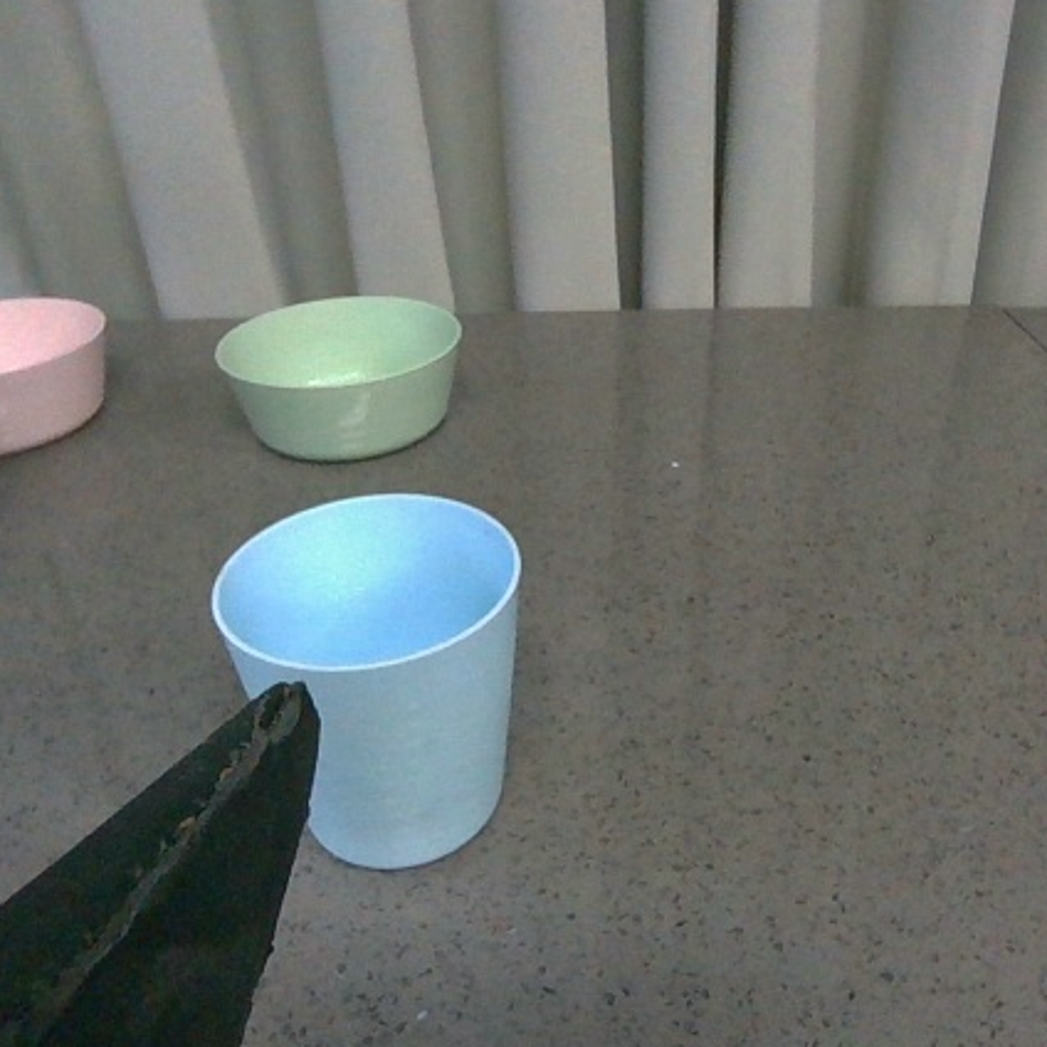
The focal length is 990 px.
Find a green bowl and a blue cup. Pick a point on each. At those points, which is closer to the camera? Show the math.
Green bowl: pixel (327, 396), depth: about 44.2 cm
Blue cup: pixel (376, 603), depth: about 29.0 cm
Depths: 29.0 < 44.2
Closer to the camera: blue cup
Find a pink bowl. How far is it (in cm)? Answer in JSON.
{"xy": [16, 376], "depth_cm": 45.6}
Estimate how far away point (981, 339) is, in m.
0.594
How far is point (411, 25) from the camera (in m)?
0.578
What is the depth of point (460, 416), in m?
0.513
